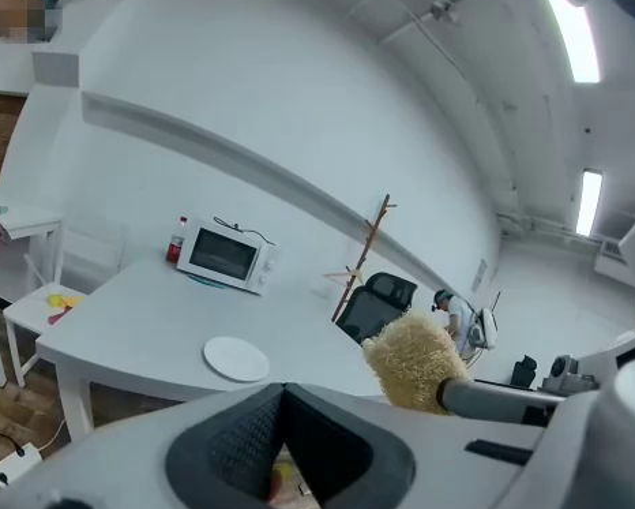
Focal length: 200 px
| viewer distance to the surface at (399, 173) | 1.77 metres |
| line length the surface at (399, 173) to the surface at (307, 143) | 0.90 metres |
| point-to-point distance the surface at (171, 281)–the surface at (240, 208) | 0.77 metres |
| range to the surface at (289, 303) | 1.08 metres |
